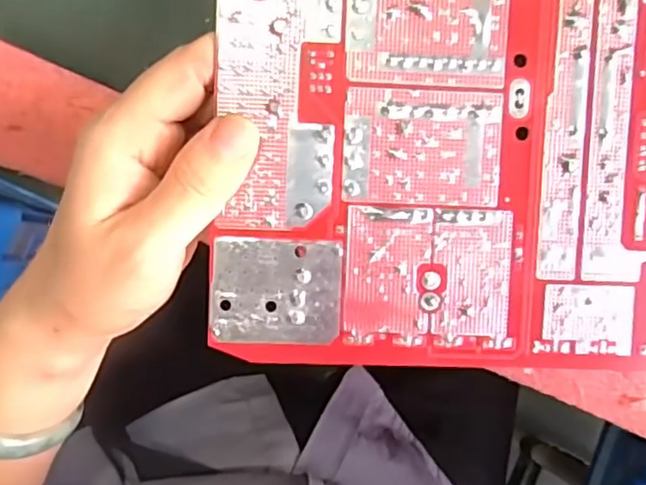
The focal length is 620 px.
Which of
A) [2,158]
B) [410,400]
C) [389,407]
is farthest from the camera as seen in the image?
[410,400]

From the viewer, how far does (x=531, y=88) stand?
8.19 inches

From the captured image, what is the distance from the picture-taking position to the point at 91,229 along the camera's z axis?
194 mm

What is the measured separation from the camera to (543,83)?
208mm

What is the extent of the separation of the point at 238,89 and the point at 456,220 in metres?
0.09

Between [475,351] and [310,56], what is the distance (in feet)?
0.38

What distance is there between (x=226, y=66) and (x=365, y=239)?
0.242 feet

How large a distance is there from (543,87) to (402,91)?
0.05 meters

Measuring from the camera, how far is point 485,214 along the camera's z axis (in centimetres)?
21.3

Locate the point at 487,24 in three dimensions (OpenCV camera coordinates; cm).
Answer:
(5.5, -7.3, 20.6)

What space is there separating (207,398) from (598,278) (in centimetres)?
29.3

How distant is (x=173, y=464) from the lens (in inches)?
14.58

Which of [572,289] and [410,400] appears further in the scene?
[410,400]

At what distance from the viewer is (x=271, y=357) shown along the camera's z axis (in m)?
0.21

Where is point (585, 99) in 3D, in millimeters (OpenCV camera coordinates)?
(88, -49, 211)

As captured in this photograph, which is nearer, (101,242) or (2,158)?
(101,242)

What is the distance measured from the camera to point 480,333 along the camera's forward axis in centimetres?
21.7

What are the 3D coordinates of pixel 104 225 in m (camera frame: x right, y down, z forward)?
(-0.070, -0.006, 0.194)

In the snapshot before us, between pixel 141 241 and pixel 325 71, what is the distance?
8.1 cm

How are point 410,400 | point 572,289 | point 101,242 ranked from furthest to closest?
point 410,400 → point 572,289 → point 101,242

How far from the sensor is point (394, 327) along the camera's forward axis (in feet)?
0.70

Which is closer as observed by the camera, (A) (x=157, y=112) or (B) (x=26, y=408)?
(A) (x=157, y=112)

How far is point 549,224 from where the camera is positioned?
8.47 inches
